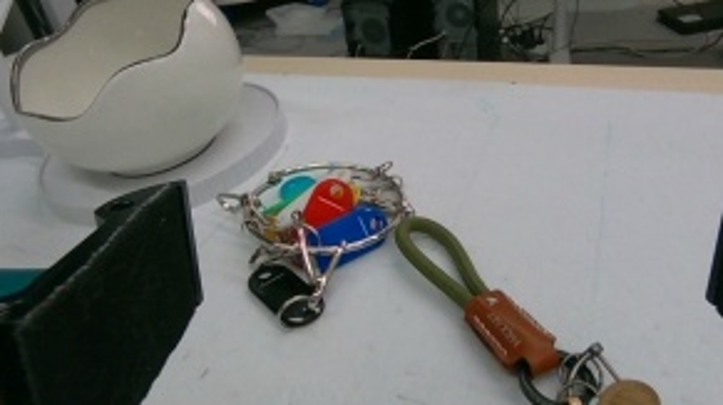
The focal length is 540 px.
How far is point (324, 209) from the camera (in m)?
0.27
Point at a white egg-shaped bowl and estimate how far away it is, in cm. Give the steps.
Pixel: (125, 85)
Edges: (44, 149), (221, 17)
Apparent span = sqrt((221 - 44)^2 + (149 - 17)^2) = 221 px
True span ≈ 12.6 cm
Depth = focal length * true span / apparent span = 540 * 12.6 / 221 = 30.8 cm
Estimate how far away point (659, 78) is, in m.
0.41
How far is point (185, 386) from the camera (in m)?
0.22
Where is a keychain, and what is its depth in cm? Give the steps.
Pixel: (324, 209)
Edges: (252, 263), (407, 201)
Apparent span = sqrt((407 - 252)^2 + (263 - 201)^2) = 167 px
True span ≈ 8.7 cm
Depth = focal length * true span / apparent span = 540 * 8.7 / 167 = 28.1 cm
